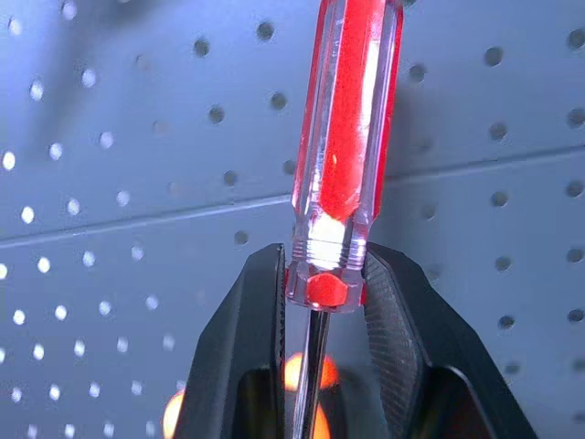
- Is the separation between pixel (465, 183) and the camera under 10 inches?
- Yes
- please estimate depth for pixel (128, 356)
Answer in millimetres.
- Close to 167 millimetres.
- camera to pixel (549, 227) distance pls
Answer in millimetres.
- It's about 131 millimetres away.
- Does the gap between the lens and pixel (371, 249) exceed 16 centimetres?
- No
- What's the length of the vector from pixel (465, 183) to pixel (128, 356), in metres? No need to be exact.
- The distance is about 0.16 metres.
